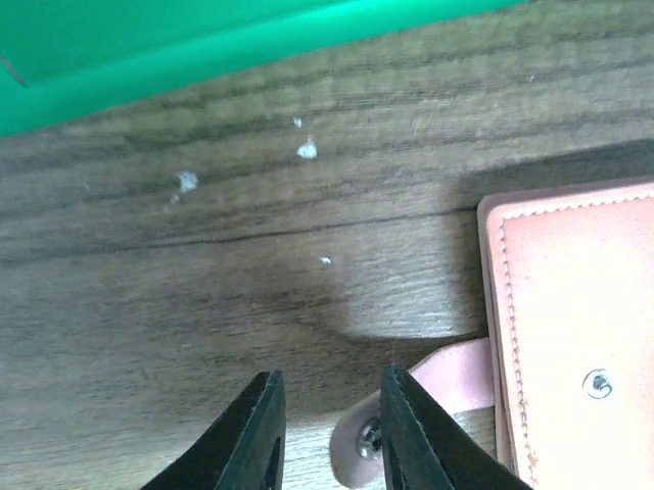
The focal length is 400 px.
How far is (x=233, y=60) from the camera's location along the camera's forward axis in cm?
10.4

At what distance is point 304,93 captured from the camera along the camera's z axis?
0.353ft

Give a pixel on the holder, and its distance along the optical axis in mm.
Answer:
(572, 327), 106 mm

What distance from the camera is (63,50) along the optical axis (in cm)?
9.9

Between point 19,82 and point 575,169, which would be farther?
point 575,169

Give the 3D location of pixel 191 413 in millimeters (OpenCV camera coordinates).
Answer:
(-39, 46, 111)

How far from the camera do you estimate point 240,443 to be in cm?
6.2

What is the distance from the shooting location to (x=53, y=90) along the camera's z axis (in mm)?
99

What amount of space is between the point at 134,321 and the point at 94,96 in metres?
0.059

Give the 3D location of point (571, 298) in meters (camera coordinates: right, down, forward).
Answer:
(0.064, 0.013, 0.106)

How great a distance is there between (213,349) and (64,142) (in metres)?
0.066

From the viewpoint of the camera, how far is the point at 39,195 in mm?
101

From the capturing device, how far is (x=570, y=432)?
0.107m

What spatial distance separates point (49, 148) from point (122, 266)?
35mm

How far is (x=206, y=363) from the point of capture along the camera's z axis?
11.1 cm

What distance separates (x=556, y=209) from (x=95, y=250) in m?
0.122
